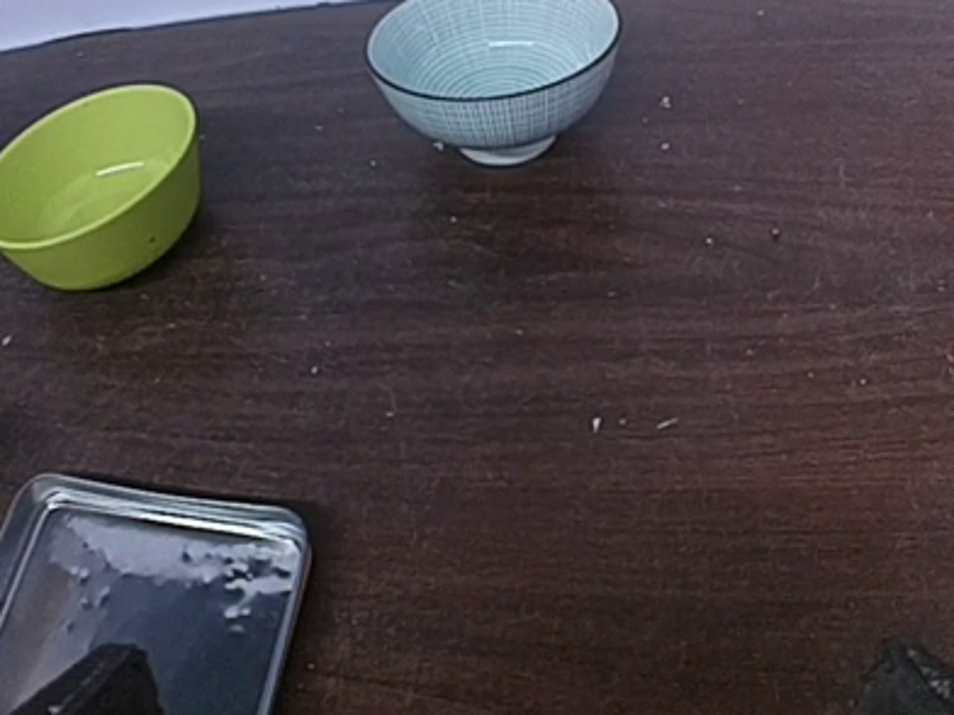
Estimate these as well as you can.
Sliding the camera sideways to get the green bowl at (x=86, y=198) out of the shot quickest, which way should it move, right or left?
Right
Would nudging the camera rightward bring the green bowl at (x=86, y=198) closer to the middle of the view?
No
